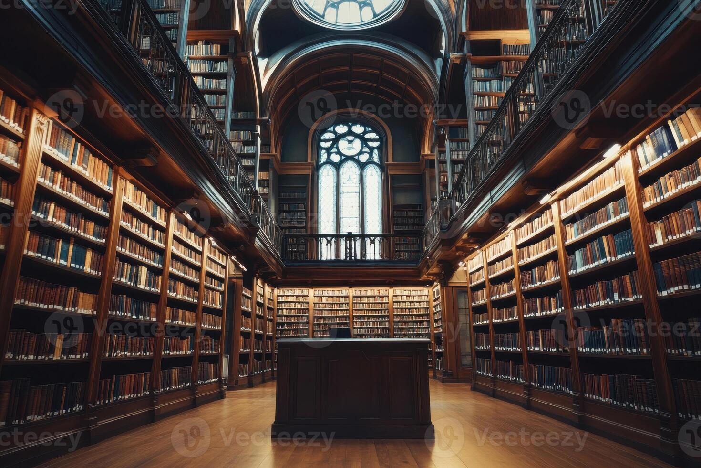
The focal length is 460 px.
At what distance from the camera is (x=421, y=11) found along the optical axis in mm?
11086

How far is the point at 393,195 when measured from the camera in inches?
529

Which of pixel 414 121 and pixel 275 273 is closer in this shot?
pixel 275 273

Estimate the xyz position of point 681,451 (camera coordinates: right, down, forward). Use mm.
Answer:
(2024, 1325, 2840)

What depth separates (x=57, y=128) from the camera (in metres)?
3.19

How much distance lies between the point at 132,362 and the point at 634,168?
4791mm

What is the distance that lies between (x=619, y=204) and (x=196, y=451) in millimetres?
3626

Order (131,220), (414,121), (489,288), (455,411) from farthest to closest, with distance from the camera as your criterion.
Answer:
(414,121) → (489,288) → (455,411) → (131,220)

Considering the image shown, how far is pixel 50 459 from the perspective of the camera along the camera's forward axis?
2.99m

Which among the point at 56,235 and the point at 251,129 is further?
the point at 251,129

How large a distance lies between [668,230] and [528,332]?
2.69 meters

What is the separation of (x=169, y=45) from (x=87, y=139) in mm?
1219

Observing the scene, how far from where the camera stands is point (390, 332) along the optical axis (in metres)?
10.8

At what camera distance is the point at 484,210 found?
5539mm

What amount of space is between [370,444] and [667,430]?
1950 millimetres

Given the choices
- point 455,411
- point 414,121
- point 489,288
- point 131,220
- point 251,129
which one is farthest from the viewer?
point 414,121

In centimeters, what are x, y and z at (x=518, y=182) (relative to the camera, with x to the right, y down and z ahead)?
(163, -50, 452)

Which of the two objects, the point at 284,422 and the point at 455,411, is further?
the point at 455,411

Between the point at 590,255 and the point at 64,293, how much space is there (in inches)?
165

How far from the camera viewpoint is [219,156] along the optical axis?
5883 mm

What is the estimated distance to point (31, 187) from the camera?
9.38 feet

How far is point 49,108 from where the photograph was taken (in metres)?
2.95

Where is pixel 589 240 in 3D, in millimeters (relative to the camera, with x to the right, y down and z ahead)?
(2230, 64, 4332)
